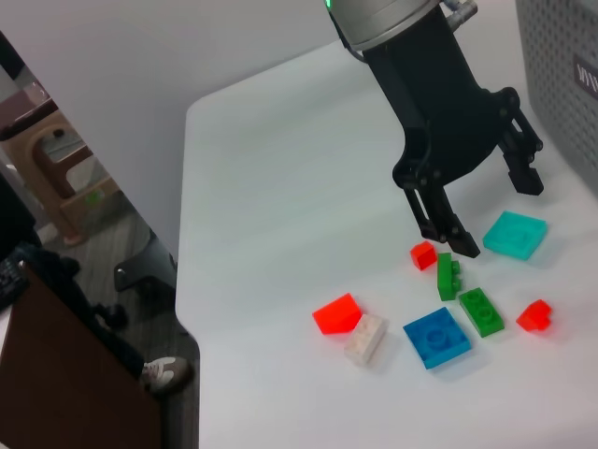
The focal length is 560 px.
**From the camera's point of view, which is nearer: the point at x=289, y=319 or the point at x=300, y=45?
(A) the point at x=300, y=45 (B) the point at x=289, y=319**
(B) the point at x=289, y=319

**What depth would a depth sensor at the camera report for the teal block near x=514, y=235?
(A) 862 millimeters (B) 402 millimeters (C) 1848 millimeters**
(B) 402 millimeters

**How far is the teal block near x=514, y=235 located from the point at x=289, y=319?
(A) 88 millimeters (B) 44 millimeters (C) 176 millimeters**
(C) 176 millimeters

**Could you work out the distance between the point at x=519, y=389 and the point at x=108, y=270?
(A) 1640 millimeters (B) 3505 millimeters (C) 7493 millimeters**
(A) 1640 millimeters

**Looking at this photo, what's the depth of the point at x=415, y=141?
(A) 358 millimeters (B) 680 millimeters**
(A) 358 millimeters

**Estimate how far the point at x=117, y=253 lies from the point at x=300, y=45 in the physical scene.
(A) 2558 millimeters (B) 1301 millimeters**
(B) 1301 millimeters

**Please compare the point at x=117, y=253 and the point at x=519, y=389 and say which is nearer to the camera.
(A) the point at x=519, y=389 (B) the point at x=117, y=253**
(A) the point at x=519, y=389

